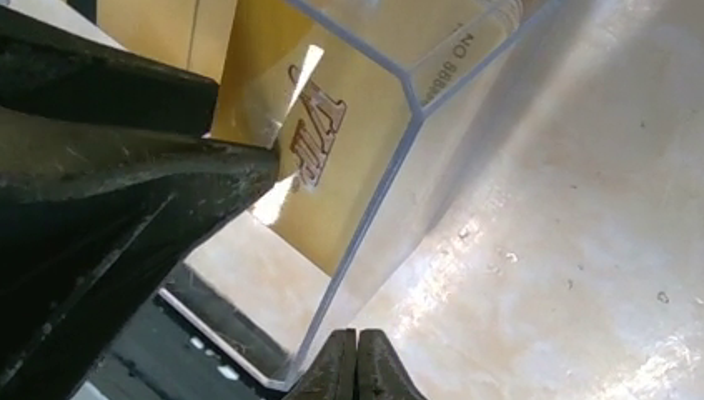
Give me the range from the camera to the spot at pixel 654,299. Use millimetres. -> About 167 millimetres
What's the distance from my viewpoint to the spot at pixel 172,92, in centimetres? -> About 16.7 centimetres
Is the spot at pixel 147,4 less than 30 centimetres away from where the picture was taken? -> Yes
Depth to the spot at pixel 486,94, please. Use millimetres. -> About 167 millimetres
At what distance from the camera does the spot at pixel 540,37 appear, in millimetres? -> About 152 millimetres
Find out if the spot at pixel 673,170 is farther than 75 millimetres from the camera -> Yes
